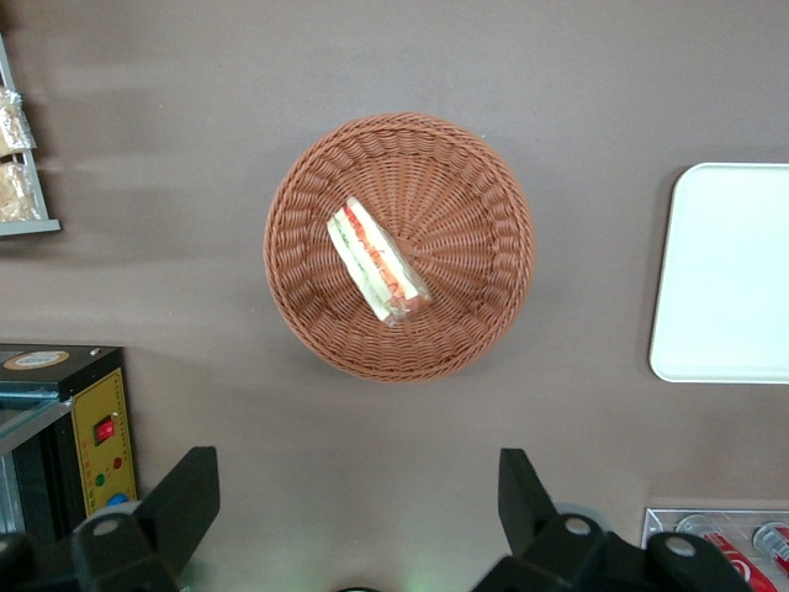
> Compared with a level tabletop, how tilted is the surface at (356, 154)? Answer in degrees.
Approx. 58°.
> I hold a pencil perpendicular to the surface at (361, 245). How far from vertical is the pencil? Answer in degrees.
Approx. 46°.
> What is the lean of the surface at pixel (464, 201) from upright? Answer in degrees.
Approx. 86°.
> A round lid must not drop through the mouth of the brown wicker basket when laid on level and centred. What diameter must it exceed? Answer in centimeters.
Approx. 27.5 cm.
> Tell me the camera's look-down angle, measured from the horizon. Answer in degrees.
Approx. 77°.
